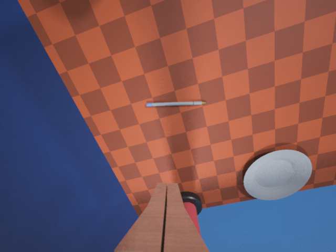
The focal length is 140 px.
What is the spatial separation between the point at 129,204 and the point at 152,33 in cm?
168.3

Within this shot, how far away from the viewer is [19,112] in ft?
3.707

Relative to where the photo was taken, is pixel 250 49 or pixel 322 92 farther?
pixel 322 92

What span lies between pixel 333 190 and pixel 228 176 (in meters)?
0.494

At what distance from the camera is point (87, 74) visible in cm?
27.6

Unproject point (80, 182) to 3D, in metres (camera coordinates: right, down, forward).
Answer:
(-0.897, 0.579, 1.408)

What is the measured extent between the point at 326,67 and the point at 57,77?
1370 millimetres

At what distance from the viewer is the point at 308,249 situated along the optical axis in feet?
1.309

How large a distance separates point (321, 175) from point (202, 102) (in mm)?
382

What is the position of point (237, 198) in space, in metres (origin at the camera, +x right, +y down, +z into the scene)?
(0.200, 0.211, 0.398)

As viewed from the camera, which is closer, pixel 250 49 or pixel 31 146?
pixel 250 49

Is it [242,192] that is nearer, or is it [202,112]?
[202,112]

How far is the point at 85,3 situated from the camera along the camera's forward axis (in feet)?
0.764

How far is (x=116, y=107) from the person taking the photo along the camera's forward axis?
30.2 cm

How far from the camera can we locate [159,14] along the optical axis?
0.776 feet

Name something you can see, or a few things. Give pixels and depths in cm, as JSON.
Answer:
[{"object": "pen", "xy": [175, 103], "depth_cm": 28.8}, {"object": "plate", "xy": [278, 175], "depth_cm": 35.7}]

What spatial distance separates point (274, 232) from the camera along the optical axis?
455mm

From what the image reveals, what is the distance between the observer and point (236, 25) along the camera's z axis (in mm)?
240
